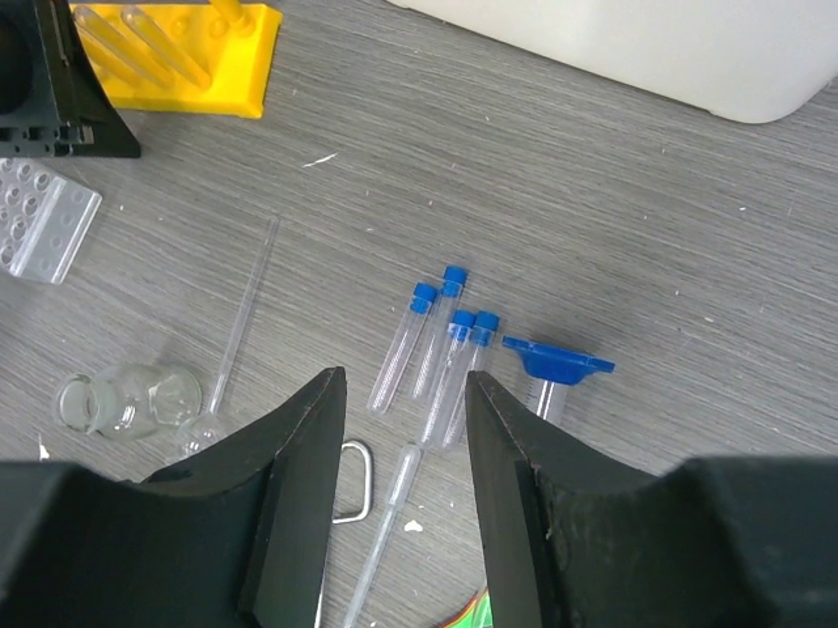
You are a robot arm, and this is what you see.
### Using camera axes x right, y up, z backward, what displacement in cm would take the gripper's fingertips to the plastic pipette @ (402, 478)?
(-0.3, -7.6, -15.5)

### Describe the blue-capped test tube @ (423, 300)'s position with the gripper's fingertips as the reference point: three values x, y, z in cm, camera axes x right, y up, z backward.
(0.9, 3.0, -15.9)

